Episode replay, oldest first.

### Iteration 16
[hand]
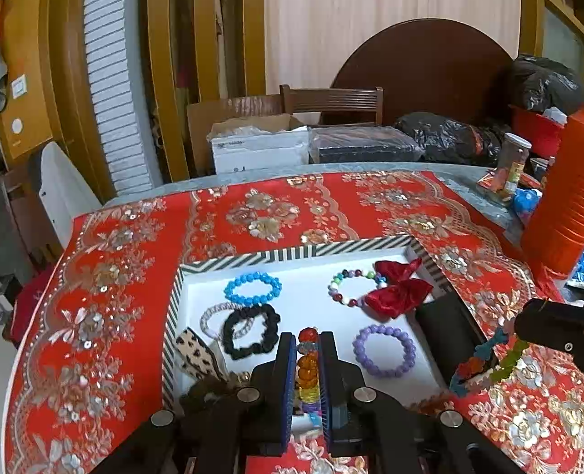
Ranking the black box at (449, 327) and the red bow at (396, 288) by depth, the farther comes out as the red bow.

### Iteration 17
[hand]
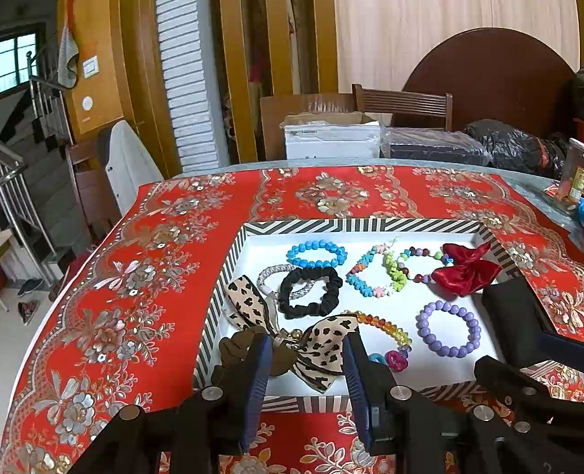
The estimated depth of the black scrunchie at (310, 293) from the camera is 11.6 inches.
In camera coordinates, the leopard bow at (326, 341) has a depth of 8.0 inches.
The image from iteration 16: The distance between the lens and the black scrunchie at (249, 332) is 11.9 inches.
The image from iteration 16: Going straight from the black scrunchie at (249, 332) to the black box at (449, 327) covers 8.7 inches.
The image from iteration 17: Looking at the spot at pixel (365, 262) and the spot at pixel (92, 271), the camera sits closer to the spot at pixel (365, 262).
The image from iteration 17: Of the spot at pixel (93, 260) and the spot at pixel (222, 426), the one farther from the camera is the spot at pixel (93, 260).
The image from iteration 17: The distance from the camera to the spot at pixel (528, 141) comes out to 26.8 inches.
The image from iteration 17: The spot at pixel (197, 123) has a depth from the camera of 42.7 inches.
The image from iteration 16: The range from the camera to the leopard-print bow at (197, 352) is 9.7 inches.
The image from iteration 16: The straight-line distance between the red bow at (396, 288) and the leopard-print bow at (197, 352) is 9.5 inches.
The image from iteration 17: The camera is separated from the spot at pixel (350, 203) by 18.3 inches.
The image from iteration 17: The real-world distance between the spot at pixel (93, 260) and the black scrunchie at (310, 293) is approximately 15.3 inches.
